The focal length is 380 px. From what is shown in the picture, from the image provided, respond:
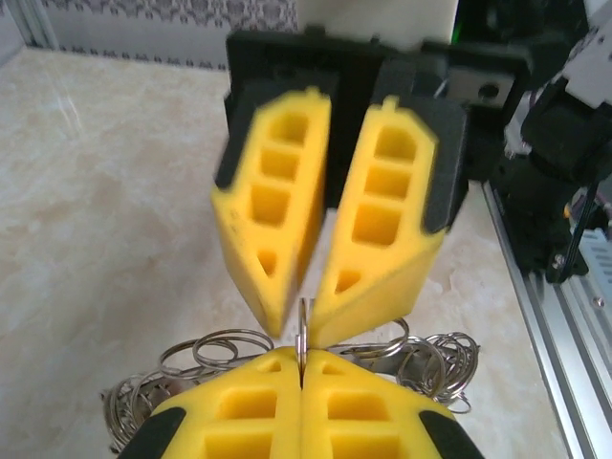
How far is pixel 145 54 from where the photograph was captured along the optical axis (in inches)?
26.79

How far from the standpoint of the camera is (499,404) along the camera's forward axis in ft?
0.977

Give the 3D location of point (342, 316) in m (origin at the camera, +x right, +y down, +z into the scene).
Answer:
(0.010, 0.019, 0.086)

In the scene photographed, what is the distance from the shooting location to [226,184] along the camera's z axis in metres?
0.096

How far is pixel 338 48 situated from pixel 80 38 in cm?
75.1

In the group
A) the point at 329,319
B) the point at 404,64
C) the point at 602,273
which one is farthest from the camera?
the point at 602,273

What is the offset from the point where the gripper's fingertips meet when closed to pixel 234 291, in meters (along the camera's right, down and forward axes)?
(-0.061, 0.020, 0.253)

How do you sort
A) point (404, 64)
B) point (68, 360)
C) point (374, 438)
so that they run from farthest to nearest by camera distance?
1. point (68, 360)
2. point (404, 64)
3. point (374, 438)

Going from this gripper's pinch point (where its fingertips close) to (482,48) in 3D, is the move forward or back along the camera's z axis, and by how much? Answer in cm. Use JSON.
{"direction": "forward", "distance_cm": 2.4}

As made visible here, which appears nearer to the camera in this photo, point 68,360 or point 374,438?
point 374,438

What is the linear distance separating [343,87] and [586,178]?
13.78 inches

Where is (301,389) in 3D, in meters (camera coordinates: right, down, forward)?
(0.000, 0.030, 0.072)

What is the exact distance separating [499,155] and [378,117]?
0.183 feet

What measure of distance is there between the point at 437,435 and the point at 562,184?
41.8cm

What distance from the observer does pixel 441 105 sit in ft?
0.329

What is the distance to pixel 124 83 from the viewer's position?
56.5cm

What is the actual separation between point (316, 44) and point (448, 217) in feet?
0.221

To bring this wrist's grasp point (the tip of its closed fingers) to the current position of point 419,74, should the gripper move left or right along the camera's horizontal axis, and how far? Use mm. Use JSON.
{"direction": "right", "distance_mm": 33}

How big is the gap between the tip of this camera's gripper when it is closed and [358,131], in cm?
7.9

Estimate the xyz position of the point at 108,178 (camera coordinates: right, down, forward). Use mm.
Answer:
(-220, -62, 430)

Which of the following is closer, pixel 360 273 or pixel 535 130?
pixel 360 273

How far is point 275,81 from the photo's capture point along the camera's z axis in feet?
0.368

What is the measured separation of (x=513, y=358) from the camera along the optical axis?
0.324m

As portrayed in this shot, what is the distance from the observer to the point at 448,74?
0.392ft

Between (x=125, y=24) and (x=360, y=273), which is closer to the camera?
(x=360, y=273)

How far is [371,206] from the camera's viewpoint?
0.297 feet

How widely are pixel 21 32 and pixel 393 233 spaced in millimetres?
819
